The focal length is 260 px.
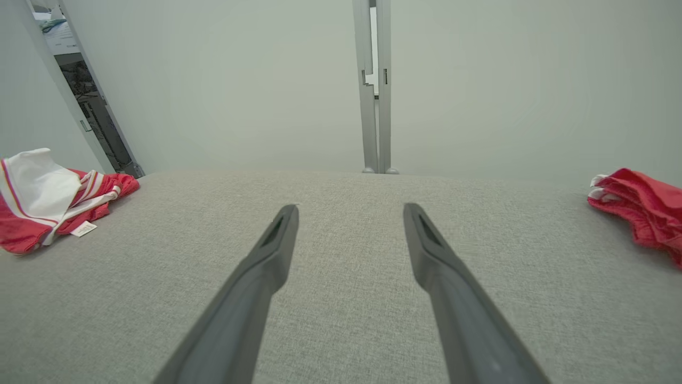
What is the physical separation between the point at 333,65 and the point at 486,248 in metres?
0.572

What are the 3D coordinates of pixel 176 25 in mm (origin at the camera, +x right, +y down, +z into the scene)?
(-468, -474, 734)

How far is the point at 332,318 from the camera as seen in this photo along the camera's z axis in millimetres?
212

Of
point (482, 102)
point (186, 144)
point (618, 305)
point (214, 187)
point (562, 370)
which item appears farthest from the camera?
point (186, 144)

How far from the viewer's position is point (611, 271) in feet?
0.728

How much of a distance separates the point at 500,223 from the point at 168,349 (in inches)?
13.38

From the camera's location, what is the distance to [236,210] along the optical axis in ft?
1.217

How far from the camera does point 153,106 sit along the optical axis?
909 millimetres

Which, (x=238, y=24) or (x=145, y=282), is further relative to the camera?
(x=238, y=24)

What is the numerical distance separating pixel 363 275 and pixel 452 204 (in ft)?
0.542

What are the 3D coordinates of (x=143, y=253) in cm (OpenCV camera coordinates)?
(-23.7, 7.5, 31.2)

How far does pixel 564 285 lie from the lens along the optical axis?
0.215 metres

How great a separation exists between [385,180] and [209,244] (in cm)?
26.7

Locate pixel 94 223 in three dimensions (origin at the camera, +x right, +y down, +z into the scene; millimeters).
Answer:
(-381, 50, 398)

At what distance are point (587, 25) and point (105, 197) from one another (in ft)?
3.023

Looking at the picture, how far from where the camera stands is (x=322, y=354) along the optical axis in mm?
190

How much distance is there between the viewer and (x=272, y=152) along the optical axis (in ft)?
2.793

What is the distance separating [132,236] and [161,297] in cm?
15.0

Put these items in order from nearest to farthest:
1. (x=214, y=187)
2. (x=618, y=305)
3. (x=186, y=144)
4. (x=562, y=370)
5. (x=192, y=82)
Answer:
(x=562, y=370)
(x=618, y=305)
(x=214, y=187)
(x=192, y=82)
(x=186, y=144)

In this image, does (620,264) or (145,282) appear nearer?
(620,264)

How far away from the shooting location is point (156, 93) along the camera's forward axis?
34.48 inches

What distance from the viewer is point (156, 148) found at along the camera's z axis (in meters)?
1.009

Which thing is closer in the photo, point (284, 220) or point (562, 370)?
point (284, 220)
